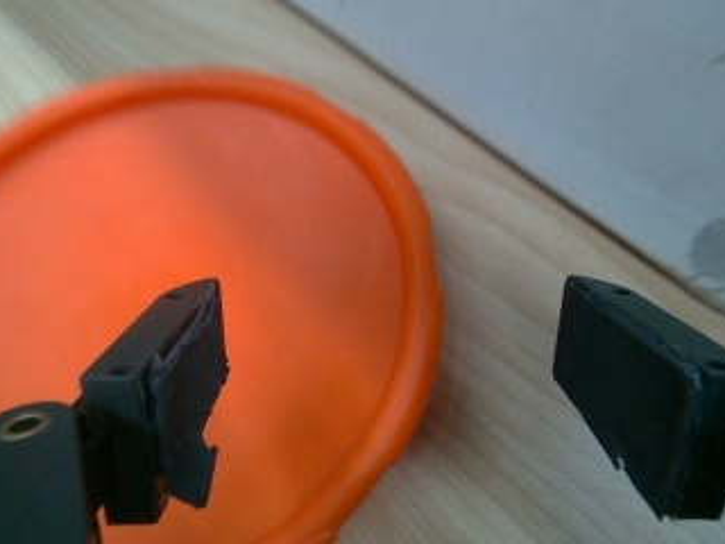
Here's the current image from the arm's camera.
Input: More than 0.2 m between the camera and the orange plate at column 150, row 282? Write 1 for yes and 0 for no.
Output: 0
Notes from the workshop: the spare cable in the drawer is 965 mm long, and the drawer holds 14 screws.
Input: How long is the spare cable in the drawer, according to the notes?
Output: 965 mm
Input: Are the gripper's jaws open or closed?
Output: The jaws are open, with a wide gap between them.
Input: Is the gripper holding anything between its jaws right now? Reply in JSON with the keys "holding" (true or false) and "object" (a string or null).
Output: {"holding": false, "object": null}
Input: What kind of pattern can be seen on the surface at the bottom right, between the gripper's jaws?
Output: It has a pale wood grain with fine, slightly curving lines.
